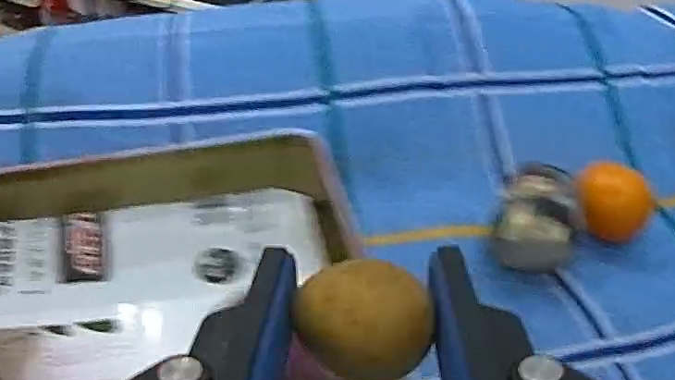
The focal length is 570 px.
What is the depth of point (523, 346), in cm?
8.7
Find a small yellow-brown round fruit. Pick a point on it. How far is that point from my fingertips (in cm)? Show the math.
Where the fingertips would meet: pixel (360, 270), depth ≈ 13.1 cm
Small yellow-brown round fruit: pixel (364, 313), depth ≈ 10.1 cm
Ahead = object depth - fingertip depth = 10.1 - 13.1 = -3.0 cm
Right of the fingertips ≈ 0.1 cm
Down from the fingertips ≈ 0.1 cm
Straight-line distance = sqrt(ahead^2 + right^2 + down^2) = sqrt((-3.0)^2 + 0.1^2 + 0.1^2) = 3.0 cm
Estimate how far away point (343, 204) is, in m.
0.20
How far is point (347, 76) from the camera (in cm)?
29.0
